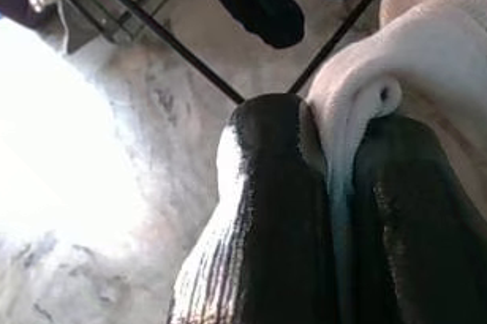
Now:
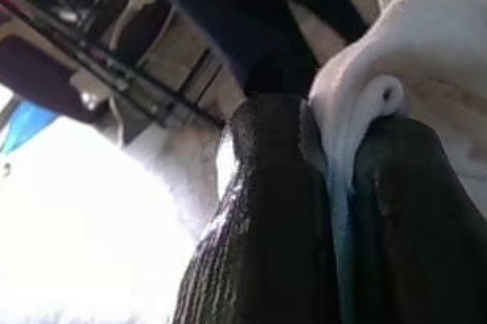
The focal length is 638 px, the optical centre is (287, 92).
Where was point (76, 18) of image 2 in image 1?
out of view
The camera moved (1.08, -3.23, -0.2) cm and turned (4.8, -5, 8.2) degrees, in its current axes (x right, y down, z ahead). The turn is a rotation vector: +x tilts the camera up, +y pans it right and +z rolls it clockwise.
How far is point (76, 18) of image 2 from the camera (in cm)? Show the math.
Same point in image 1: out of view, so can't triangulate
Depth ≈ 115.2 cm
